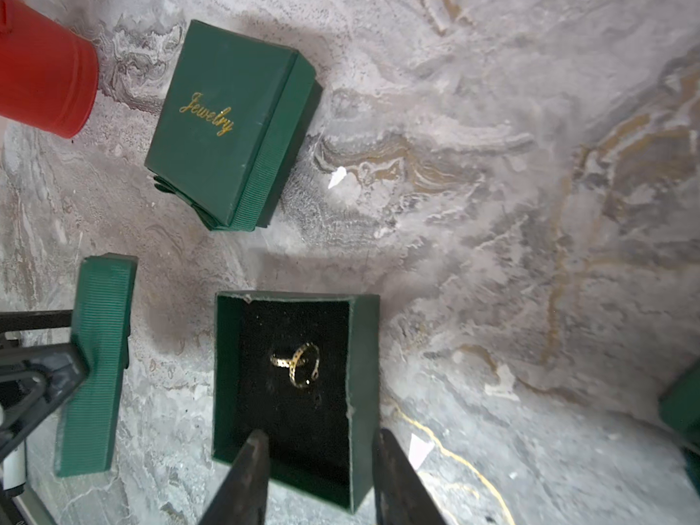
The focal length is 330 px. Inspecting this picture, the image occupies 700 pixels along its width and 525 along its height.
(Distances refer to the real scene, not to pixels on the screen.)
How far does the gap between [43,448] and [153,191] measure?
0.882 feet

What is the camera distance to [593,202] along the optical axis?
133 mm

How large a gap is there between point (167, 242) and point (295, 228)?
0.113m

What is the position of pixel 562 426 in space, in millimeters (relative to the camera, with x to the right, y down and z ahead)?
(81, 59, 133)

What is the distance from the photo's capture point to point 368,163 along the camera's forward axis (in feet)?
0.562

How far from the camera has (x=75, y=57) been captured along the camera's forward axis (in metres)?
0.269

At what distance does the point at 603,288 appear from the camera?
130mm

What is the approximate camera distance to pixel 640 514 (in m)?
0.123

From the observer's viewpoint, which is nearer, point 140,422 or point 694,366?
point 694,366

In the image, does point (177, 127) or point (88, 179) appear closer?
point (177, 127)

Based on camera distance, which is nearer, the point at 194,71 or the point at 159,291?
the point at 194,71

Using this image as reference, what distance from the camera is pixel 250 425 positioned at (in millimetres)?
183

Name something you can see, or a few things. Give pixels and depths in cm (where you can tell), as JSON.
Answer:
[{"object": "ring", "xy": [298, 364]}, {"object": "open box", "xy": [363, 378], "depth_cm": 14.4}]

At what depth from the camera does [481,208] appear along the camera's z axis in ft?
0.487

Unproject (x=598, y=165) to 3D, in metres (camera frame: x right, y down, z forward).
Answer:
(0.094, -0.034, 0.133)

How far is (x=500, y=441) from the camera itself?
14.1 cm

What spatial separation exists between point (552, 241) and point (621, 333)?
3.8 cm
